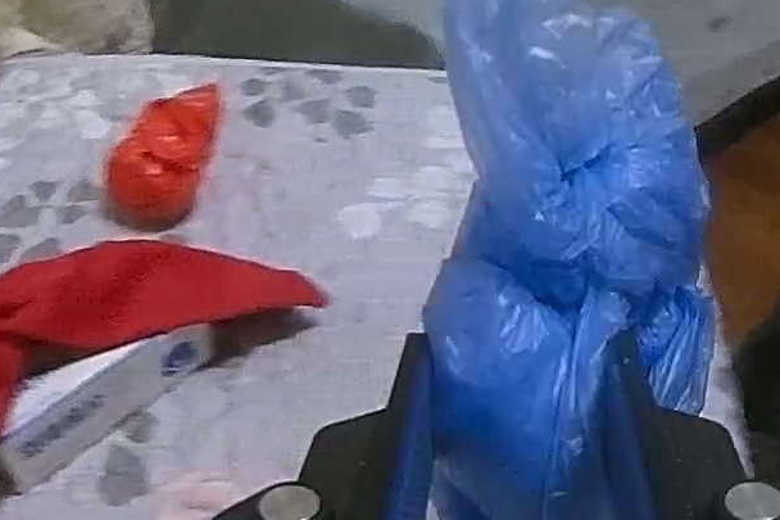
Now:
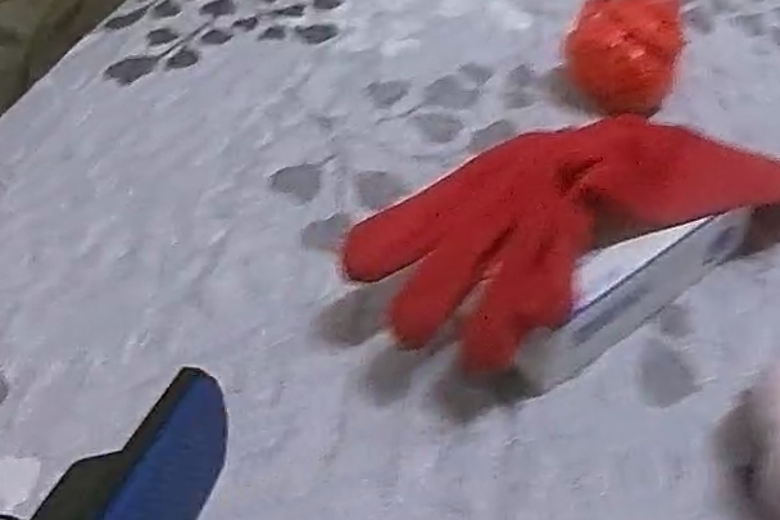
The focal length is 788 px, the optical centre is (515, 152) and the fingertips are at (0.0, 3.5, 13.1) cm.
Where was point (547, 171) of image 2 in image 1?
out of view
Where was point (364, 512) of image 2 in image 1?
out of view
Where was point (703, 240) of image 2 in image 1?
[153, 357]
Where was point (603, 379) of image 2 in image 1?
[72, 481]
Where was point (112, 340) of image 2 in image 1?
out of view
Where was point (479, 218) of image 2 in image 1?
out of view
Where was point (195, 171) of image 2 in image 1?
out of view
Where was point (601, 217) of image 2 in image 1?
[33, 349]
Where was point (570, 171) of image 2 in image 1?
[7, 311]
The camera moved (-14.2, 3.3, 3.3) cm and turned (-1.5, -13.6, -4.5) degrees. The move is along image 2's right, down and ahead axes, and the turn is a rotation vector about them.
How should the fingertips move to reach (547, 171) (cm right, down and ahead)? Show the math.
In image 1: out of view, so can't triangulate
Depth by eye ~ 24.1 cm
Right of the camera = (x - centre x) * depth / focal length = (547 - 515) * 24.1 / 788 = 1.0 cm
Down from the camera = (y - centre y) * depth / focal length = (171 - 152) * 24.1 / 788 = 0.6 cm
From the fingertips = (right, down, depth) - fingertips = (1.0, 0.6, 24.1) - (0.0, 3.5, 13.1) = (1.0, -2.9, 11.0) cm
Would the fingertips close on that exact spot? no
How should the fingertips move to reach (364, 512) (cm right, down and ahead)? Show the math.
In image 1: out of view, so can't triangulate
Depth by eye ~ 20.2 cm
Right of the camera ~ -4.2 cm
Down from the camera ~ 10.1 cm
From the fingertips = (right, down, depth) - fingertips = (-4.2, 10.1, 20.2) - (0.0, 3.5, 13.1) = (-4.2, 6.6, 7.1) cm
Would the fingertips close on that exact spot? no
